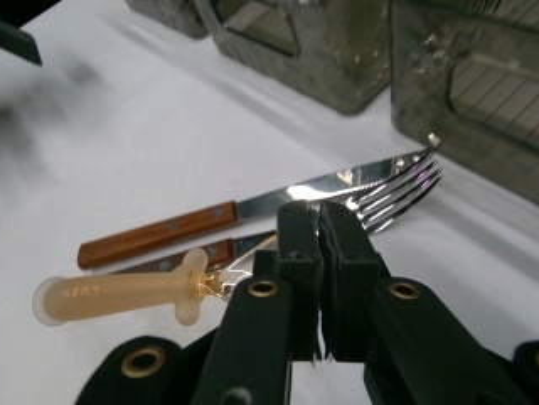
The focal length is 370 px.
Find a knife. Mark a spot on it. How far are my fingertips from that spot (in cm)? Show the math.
Where the fingertips would meet: at (305, 224), depth ≈ 11.2 cm
Knife: at (337, 184), depth ≈ 19.1 cm
Forward = object depth − fingertip depth = 19.1 − 11.2 = 7.9 cm
Right of the fingertips ≈ 2.3 cm
Down from the fingertips ≈ -1.6 cm
Total distance = √(forward² + right² + down²) = √(7.9² + 2.3² + (-1.6)²) = 8.4 cm
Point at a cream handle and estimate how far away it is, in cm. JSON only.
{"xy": [86, 297], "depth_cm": 14.2}
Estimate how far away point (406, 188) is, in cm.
17.4
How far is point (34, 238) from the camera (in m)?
0.25
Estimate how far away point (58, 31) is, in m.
0.44
